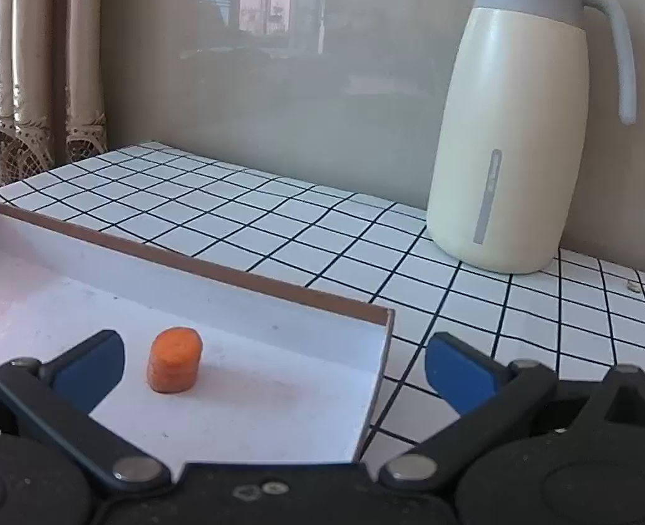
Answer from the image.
what depth is the tiled counter at pixel x=263, y=206 at about 46.9 cm
Which has the larger distance to the camera, pixel x=192, y=104 or pixel x=590, y=21? pixel x=192, y=104
Quick one: depth of the cream jug at pixel x=513, y=137? about 33.8 cm
camera to pixel x=122, y=384 distance pls about 22.8 cm
